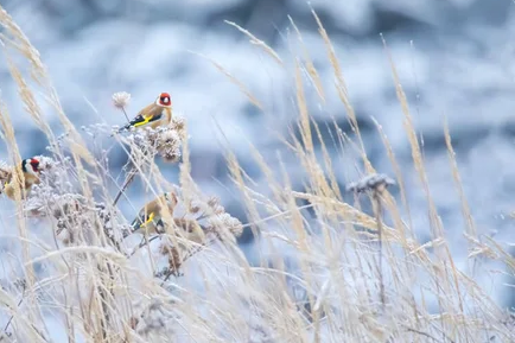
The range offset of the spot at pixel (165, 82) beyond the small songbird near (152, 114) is 0.51 m.
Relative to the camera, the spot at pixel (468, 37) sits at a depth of 2.81 m.
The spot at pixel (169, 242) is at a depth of 1.74 m.
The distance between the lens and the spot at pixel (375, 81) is 2.72 m.
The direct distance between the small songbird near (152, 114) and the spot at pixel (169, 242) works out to 0.52 m.
